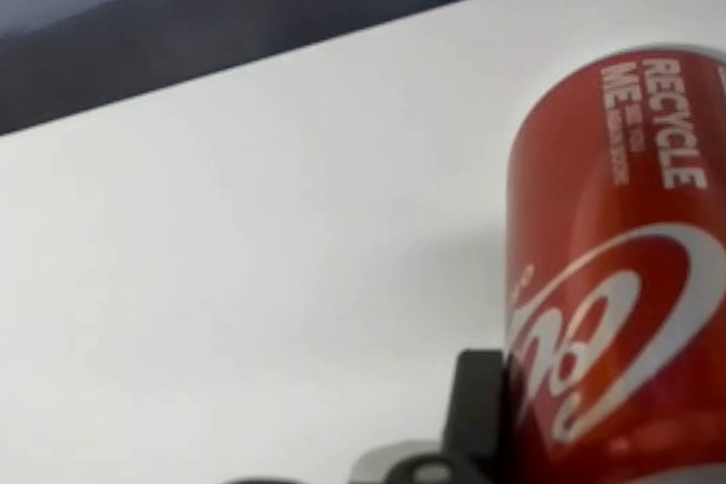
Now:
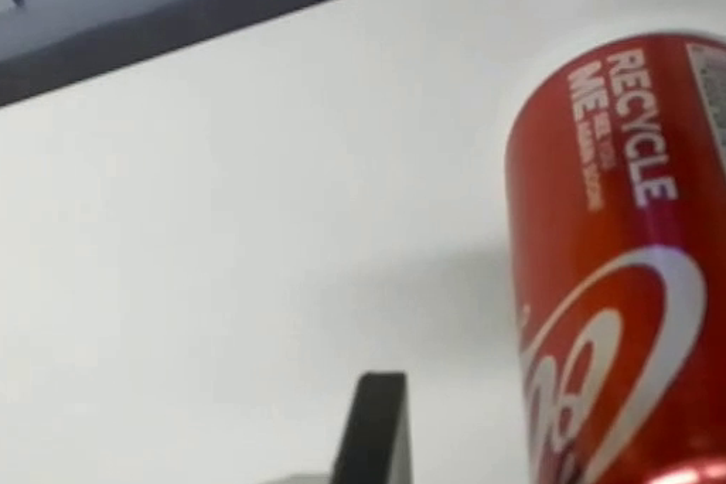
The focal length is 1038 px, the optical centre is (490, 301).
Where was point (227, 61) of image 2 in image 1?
[215, 99]
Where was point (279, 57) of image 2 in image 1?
[266, 95]
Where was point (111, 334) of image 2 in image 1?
[93, 352]
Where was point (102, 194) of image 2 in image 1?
[89, 221]
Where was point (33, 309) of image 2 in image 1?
[17, 328]
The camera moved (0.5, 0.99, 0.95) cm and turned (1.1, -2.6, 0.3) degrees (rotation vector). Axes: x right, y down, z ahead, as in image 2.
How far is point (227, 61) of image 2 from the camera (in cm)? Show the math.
Match in image 1: (215, 99)
Lens distortion: small
Without the rotation = (215, 99) rotated by (-1.1, 2.6, -0.3) degrees = (265, 123)
Shift in y = 123 - 61 = 62 px
Pixels from centre = 123 - 301 = -178 px
Depth = (focal length * move down - pixels from centre * move ahead) / shift = (1038 * 0.99 - (-178) * 0.95) / 62 = (1027.62 - (-169.1)) / 62 = 1196.72 / 62 = 19.3 cm
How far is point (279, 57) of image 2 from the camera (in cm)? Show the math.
Match in image 1: (266, 95)
Lens distortion: small
Without the rotation = (266, 95) rotated by (-1.1, 2.6, -0.3) degrees = (315, 118)
Shift in y = 118 - 57 = 61 px
Pixels from centre = 118 - 301 = -183 px
Depth = (focal length * move down - pixels from centre * move ahead) / shift = (1038 * 0.99 - (-183) * 0.95) / 61 = (1027.62 - (-173.85)) / 61 = 1201.47 / 61 = 19.7 cm
